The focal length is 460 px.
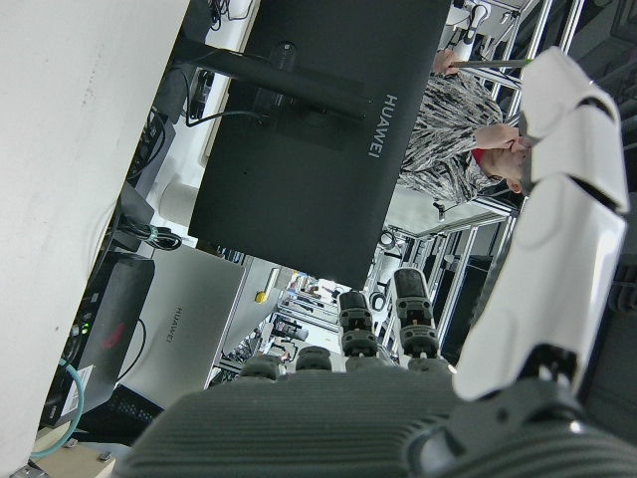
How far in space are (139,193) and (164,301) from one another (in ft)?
0.841

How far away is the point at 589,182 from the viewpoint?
87 millimetres

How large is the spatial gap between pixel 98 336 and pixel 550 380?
29.36 inches

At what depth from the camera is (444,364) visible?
193 millimetres

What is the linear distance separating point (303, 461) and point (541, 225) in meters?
0.063

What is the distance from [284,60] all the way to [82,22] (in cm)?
41.4

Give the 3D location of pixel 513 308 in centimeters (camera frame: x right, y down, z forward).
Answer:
(3.5, 1.2, 8.3)

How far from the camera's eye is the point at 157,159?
0.781 m

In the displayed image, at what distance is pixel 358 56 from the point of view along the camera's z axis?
2.517 feet

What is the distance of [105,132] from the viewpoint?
49.9cm

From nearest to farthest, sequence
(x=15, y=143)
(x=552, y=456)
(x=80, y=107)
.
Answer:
(x=552, y=456)
(x=15, y=143)
(x=80, y=107)

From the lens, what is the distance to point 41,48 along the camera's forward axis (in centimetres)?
37.1

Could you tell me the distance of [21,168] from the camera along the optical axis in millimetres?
394

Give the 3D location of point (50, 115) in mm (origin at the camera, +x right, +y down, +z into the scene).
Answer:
(-238, -113, 406)

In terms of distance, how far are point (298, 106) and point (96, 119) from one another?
36.8 cm

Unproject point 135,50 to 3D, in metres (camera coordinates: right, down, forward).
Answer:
(-0.201, -0.210, 0.504)

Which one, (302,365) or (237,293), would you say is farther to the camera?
(237,293)

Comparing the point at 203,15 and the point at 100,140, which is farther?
the point at 203,15

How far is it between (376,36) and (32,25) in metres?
0.549

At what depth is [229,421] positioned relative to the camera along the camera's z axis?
0.093 m

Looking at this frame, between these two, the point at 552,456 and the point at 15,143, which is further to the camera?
the point at 15,143

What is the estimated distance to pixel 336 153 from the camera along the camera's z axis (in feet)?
2.484

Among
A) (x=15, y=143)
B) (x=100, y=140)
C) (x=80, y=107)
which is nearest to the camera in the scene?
(x=15, y=143)
